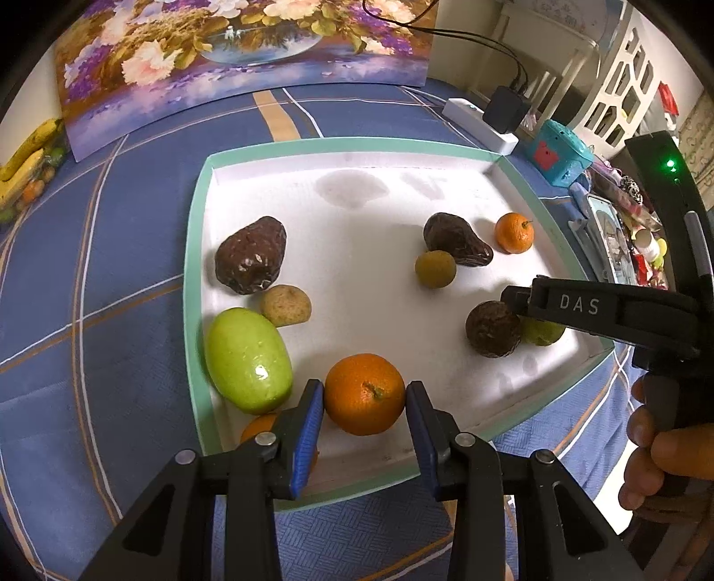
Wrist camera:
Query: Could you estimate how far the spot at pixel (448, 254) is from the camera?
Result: The spot at pixel (448, 254) sits about 6.4 in away.
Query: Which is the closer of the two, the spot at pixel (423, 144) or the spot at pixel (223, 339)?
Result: The spot at pixel (223, 339) is the nearer one.
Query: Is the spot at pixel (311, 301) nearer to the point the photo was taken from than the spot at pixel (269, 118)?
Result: Yes.
